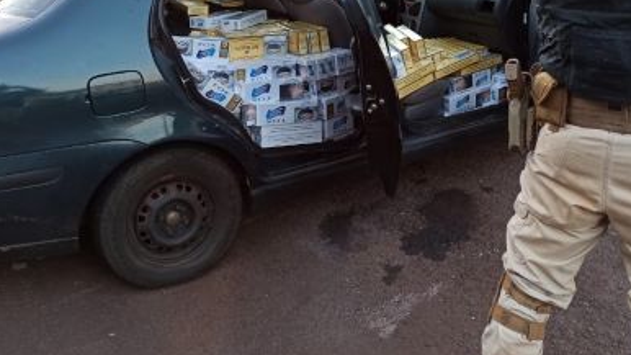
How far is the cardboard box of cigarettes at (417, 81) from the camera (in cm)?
335.4
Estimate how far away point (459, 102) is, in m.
3.532
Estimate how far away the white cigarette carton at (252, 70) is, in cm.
312.9
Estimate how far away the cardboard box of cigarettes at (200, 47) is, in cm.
308.4
